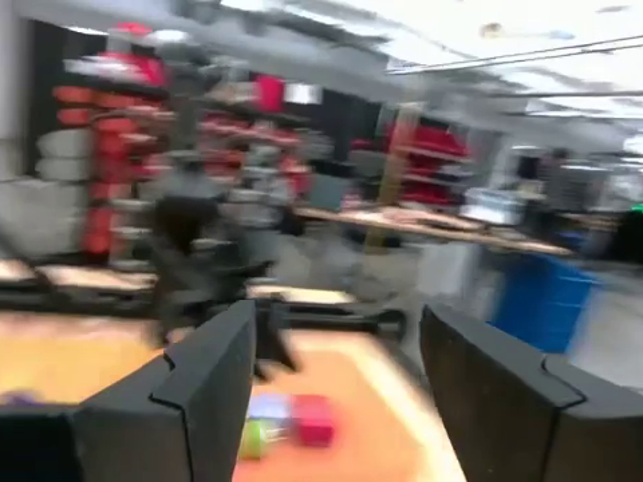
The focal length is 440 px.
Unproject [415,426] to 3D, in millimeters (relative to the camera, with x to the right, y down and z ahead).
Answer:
(118, 233, 551)

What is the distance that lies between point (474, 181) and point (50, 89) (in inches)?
182.42

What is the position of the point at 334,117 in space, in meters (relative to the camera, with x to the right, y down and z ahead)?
(0.137, -1.399, 4.936)

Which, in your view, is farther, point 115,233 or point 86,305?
point 115,233

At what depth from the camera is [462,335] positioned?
8.6 centimetres

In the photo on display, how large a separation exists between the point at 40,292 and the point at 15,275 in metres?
0.12

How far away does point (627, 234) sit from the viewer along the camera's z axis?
473.8cm

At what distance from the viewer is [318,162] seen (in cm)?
230.6

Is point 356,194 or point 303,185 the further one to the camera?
point 356,194

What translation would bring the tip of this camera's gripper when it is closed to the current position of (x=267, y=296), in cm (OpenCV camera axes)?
(-6.2, 4.1, 35.7)

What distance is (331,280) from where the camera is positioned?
3.38 metres

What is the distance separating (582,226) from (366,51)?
3.07 metres

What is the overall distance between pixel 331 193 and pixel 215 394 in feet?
7.52

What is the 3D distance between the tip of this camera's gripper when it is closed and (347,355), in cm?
46.4

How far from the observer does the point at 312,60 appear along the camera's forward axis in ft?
16.34

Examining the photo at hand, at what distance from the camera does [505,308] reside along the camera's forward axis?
3.27m

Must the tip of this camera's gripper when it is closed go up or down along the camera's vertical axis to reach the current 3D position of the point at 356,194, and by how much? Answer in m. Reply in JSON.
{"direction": "up", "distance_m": 0.325}

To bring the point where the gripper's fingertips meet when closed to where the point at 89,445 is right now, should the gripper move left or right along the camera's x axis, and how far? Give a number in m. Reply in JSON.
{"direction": "left", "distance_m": 0.023}

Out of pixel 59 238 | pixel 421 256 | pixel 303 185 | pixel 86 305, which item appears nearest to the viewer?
pixel 86 305

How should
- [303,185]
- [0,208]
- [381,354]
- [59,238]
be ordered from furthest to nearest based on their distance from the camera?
[0,208]
[59,238]
[303,185]
[381,354]

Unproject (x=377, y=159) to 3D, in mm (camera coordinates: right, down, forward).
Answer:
(383, -565, 3068)

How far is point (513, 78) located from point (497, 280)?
9.996 feet

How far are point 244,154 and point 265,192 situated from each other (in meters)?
0.22

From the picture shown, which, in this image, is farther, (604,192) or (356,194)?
(604,192)

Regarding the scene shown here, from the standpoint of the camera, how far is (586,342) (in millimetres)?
3487

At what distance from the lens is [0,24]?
3.96 meters

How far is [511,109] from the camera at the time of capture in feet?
17.82
